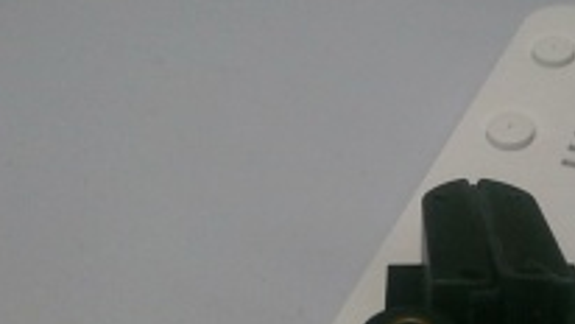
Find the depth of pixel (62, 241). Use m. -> 0.237 m.
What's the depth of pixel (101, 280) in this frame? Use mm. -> 220 mm.
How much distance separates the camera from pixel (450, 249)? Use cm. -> 8.3 cm.
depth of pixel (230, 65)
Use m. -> 0.295 m.
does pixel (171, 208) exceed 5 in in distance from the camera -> Yep.
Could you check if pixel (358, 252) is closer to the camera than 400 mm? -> Yep.
